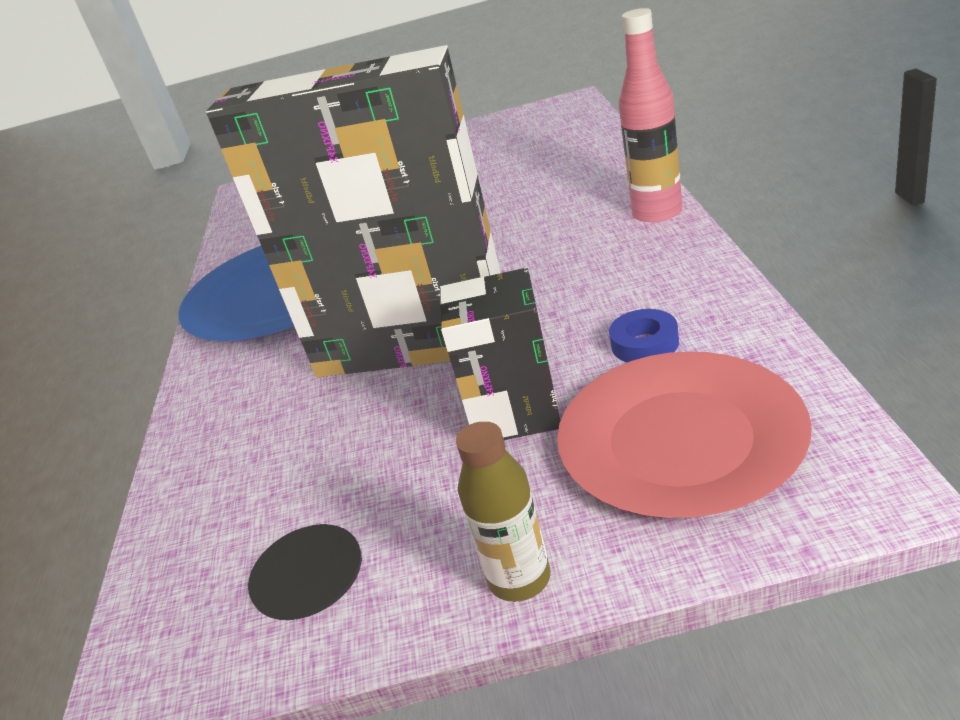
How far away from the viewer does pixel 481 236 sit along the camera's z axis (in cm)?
77.0

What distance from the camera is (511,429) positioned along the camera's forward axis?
0.73 m

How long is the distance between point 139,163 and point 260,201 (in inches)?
131.17

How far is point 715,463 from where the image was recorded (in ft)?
2.15

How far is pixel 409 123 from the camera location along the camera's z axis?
0.70 meters

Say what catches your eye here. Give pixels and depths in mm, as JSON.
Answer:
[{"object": "coaster", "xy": [304, 572], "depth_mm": 657}]

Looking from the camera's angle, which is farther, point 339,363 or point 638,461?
point 339,363

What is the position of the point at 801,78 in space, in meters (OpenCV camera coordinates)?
(1.103, -0.966, 2.892)

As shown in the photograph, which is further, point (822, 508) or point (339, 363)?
point (339, 363)

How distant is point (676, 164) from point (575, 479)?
46.5 cm

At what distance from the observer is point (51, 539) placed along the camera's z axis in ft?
5.81

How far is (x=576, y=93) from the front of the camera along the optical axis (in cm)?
140.0

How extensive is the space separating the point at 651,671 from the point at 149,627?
2.657 ft

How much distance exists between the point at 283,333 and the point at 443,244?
0.29 m

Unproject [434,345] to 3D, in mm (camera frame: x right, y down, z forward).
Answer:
(-45, -14, 841)

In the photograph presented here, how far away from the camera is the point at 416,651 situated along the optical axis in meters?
0.58

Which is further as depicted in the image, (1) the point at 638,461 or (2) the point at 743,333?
(2) the point at 743,333

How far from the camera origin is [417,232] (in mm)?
766
